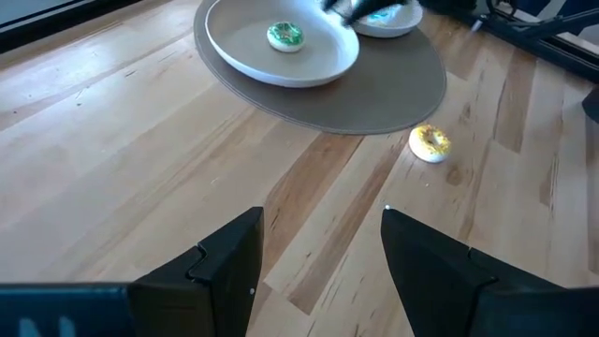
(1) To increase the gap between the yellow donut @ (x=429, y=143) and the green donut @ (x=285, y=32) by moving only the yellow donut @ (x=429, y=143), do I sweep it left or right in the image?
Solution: Right.
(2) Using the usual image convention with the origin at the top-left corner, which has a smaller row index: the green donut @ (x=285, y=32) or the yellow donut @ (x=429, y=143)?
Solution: The green donut.
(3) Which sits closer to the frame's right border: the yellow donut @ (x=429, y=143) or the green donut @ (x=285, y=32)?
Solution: The yellow donut.
